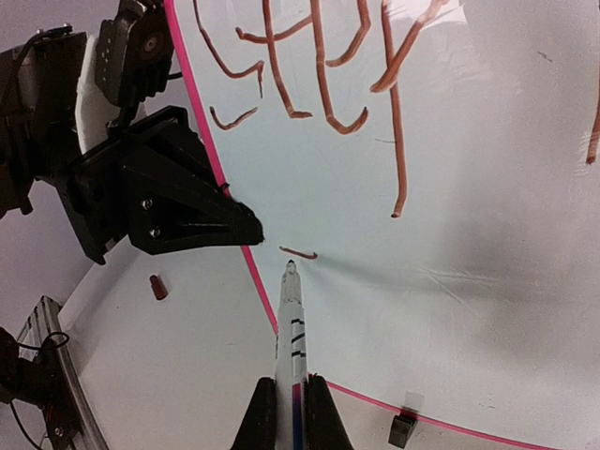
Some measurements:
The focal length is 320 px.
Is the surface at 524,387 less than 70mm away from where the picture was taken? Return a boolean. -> false
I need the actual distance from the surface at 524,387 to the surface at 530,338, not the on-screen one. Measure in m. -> I'd say 0.041m.
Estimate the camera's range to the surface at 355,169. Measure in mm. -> 110mm or so.
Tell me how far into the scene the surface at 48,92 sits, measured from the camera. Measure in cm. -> It's roughly 15.8cm from the lens.
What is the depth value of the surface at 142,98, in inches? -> The camera is 5.6in from the surface at 142,98.
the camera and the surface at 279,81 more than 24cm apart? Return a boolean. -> false
